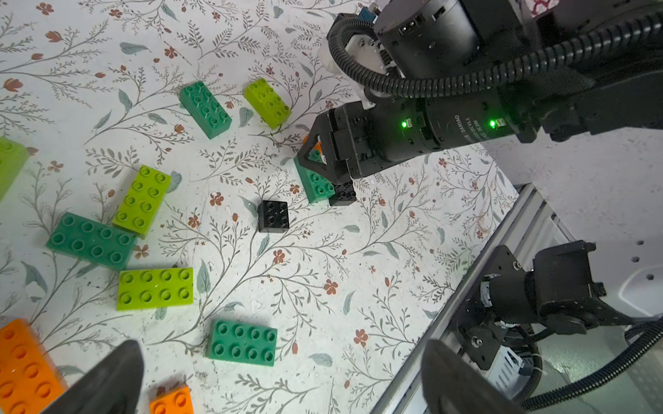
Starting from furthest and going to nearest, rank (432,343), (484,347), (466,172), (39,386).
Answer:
(466,172)
(484,347)
(39,386)
(432,343)

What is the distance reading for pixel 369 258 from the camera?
419 millimetres

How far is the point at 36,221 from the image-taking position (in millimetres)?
231

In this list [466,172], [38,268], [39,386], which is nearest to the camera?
[39,386]

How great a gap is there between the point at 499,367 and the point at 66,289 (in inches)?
21.15

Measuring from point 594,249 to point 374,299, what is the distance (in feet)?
0.849

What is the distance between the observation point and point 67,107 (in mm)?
268

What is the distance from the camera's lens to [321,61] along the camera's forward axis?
1.616 ft

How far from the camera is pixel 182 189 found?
308mm

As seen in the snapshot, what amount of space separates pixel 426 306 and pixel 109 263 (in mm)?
396

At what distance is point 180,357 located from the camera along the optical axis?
0.262 meters

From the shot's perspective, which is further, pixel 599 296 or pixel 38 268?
pixel 599 296

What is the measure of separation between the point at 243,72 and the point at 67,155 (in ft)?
0.790

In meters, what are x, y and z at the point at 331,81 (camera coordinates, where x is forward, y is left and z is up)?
(0.490, 0.002, 0.200)

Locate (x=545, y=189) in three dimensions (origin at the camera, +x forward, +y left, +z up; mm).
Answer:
(693, -442, 37)

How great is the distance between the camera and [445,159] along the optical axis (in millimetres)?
582

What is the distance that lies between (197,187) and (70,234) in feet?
0.407

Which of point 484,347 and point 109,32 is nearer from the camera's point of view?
point 109,32

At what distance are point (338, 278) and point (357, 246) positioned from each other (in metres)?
0.053

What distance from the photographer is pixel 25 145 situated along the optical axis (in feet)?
0.785

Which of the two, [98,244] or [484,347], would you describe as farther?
[484,347]

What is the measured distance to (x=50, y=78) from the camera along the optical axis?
0.267 meters

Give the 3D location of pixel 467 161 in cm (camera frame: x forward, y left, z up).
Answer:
(61.7, -25.9, 8.7)
